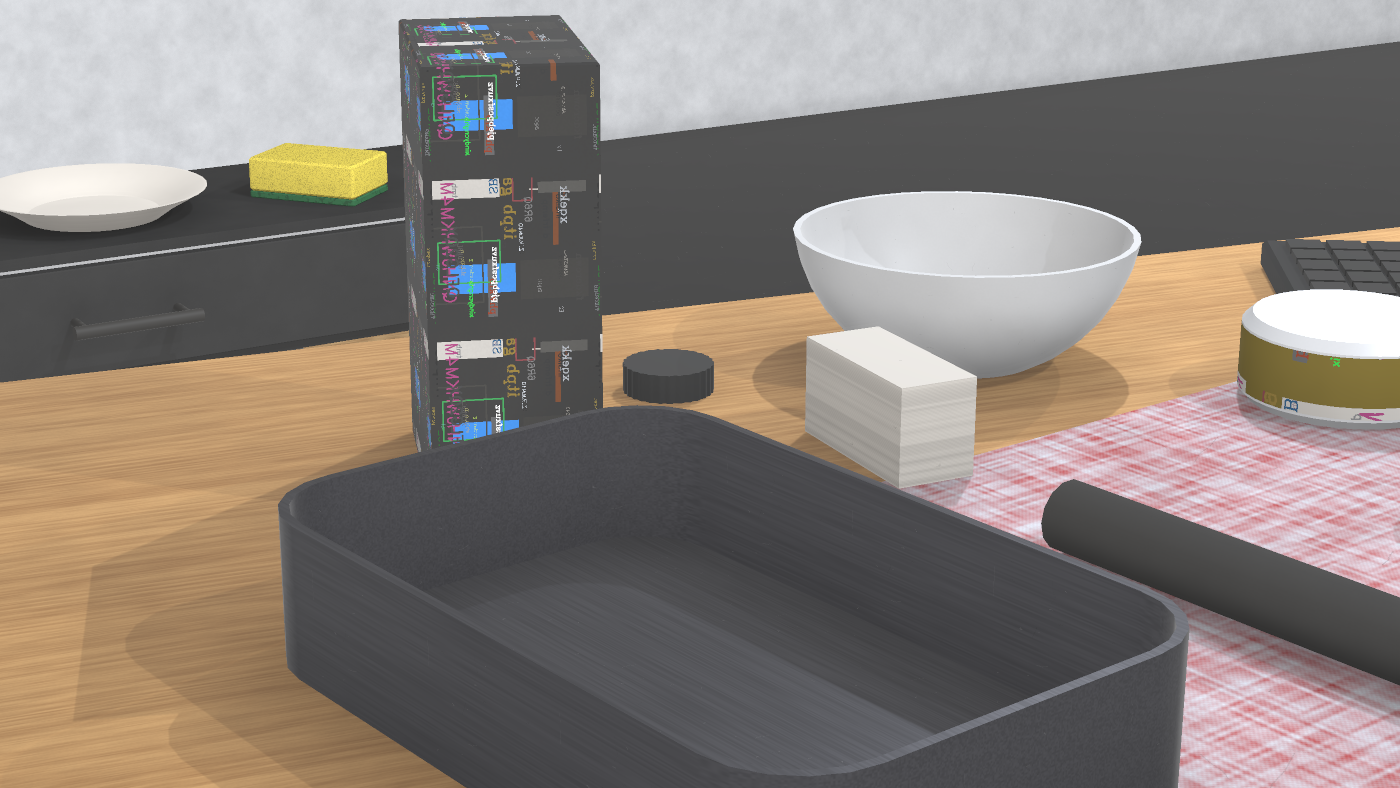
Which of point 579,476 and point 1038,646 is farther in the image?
point 579,476

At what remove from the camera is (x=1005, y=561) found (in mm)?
705

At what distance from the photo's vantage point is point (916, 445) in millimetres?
879

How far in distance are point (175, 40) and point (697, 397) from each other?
3439 millimetres

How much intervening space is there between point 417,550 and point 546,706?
0.549 feet

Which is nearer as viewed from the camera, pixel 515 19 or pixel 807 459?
pixel 807 459

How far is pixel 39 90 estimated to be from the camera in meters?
4.131

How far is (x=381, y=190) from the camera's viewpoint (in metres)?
2.124

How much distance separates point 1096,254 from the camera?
1.049 m

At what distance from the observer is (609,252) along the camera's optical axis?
12.930 ft

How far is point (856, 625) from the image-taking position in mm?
756

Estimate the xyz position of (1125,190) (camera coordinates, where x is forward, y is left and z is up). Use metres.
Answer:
(4.367, -0.766, 0.366)

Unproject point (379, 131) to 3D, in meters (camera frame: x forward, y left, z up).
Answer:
(4.487, 0.593, 0.485)

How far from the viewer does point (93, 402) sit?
972 mm

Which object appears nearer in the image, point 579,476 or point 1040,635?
point 1040,635

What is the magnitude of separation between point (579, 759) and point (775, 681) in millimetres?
118

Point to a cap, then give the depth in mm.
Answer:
[668, 376], 969 mm

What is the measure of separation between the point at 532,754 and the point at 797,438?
325 mm

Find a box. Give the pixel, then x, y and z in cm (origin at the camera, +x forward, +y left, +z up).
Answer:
(500, 224), at (82.0, 6.7, 5.7)
